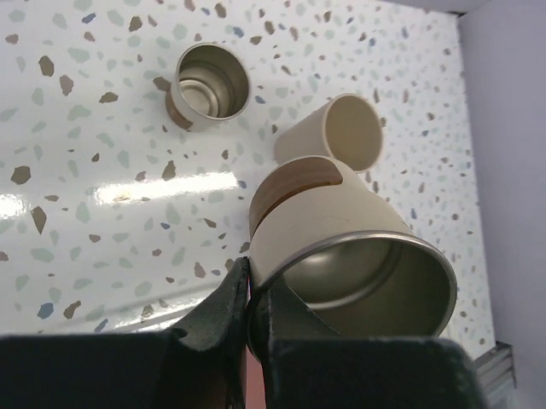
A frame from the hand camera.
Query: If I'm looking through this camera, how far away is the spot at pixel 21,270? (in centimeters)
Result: 31.7 centimetres
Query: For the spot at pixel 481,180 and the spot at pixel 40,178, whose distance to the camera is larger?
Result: the spot at pixel 481,180
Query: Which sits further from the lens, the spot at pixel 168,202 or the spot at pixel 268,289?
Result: the spot at pixel 168,202
